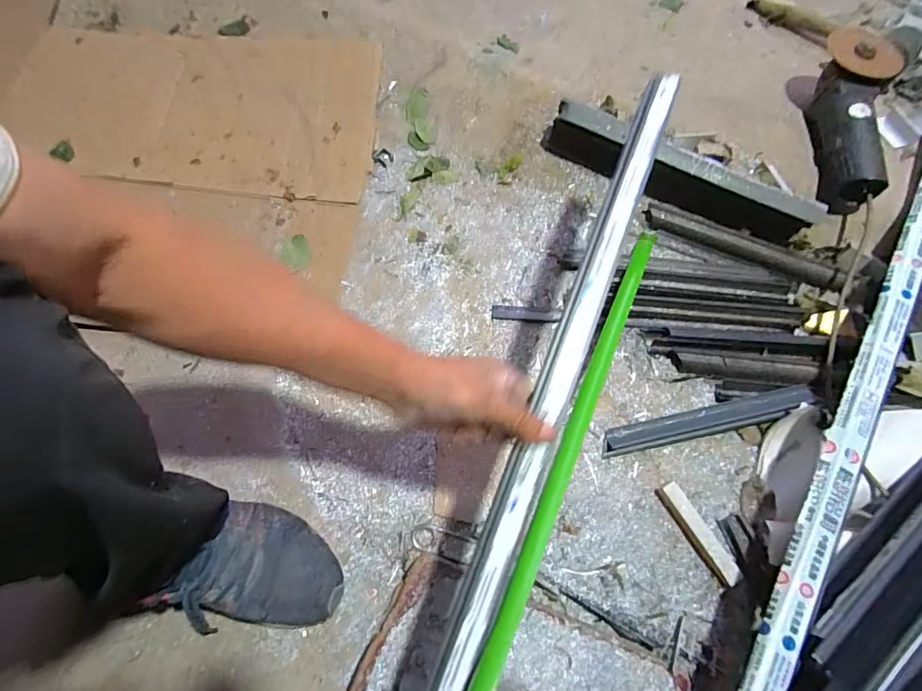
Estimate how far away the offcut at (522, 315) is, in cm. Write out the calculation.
Edges: (490, 311), (561, 317)
Actual size ≈ 9.8 cm
Size in the image = √((561 − 490)² + (317 − 311)²) = 71 px
Focal length ≈ 460 px
Distance from the camera = focal length × actual size / size in the image = 460 × 9.8 / 71 = 63.5 cm
